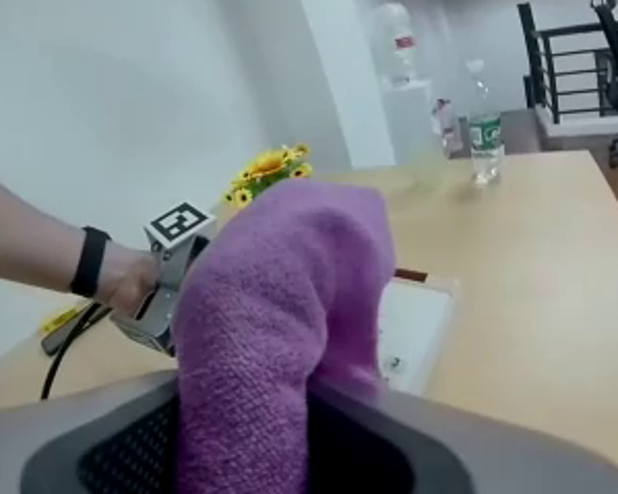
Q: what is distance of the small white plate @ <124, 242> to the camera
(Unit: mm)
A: not found
Q: Find the cloth. Give the pixel, then the depth in mm.
A: <249, 383>, 79 mm
Q: depth from camera for point <232, 430>
(Unit: mm)
A: 73
